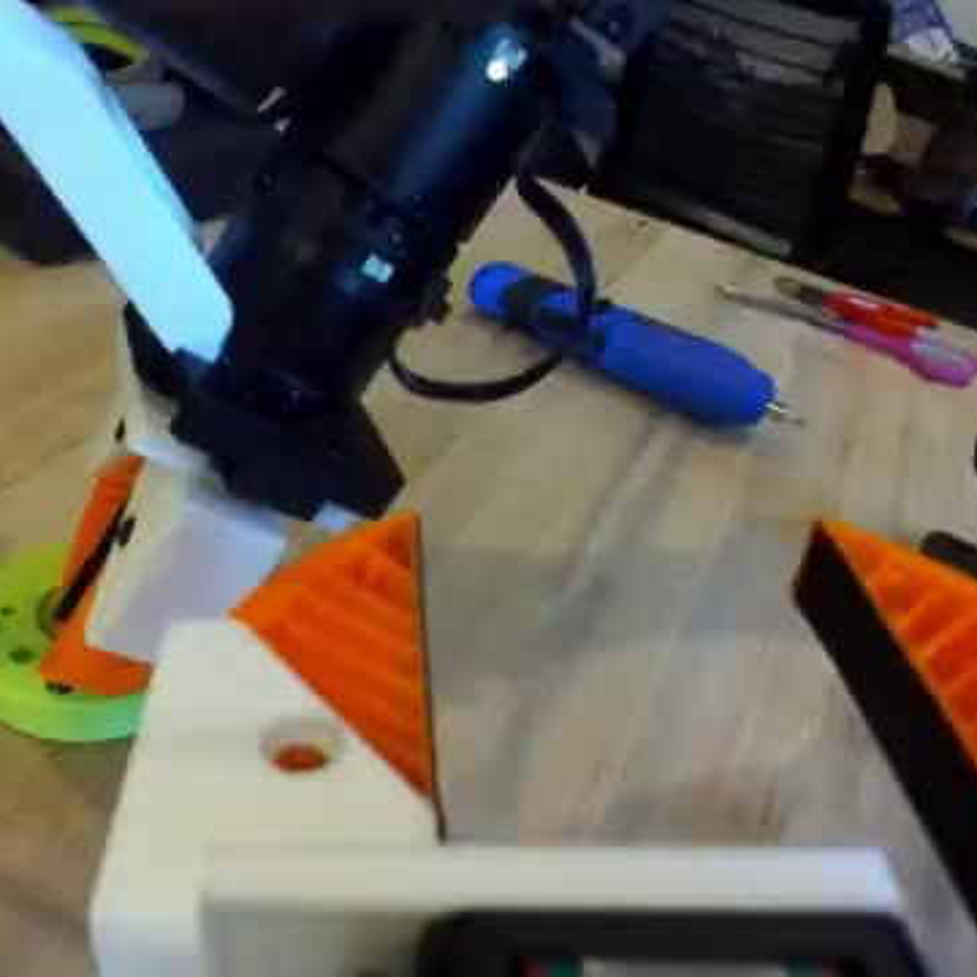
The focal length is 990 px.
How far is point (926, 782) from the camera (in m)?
0.13
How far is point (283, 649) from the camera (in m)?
0.13
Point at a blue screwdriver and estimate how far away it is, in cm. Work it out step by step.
Location: (693, 375)
Endpoints: (479, 272), (789, 422)
Size in pixels = √((789 − 479)² + (422 − 272)²) = 344 px
Actual size ≈ 22.4 cm
Depth = focal length × actual size / size in pixels = 990 × 22.4 / 344 = 64.5 cm
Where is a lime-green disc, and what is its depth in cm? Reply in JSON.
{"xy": [4, 609], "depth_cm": 35.4}
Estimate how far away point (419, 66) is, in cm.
24.1
